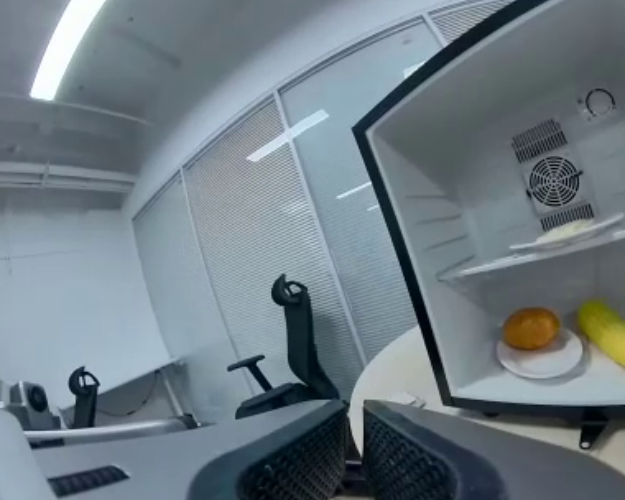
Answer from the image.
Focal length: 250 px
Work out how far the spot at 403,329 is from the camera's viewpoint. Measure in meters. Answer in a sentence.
The distance between the camera and the spot at 403,329 comes out to 1.28 meters.
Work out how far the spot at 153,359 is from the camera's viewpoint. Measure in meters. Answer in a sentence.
The distance between the camera and the spot at 153,359 comes out to 2.27 meters.
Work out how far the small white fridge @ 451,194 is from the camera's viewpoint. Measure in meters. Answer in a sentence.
The distance between the camera and the small white fridge @ 451,194 comes out to 0.41 meters.
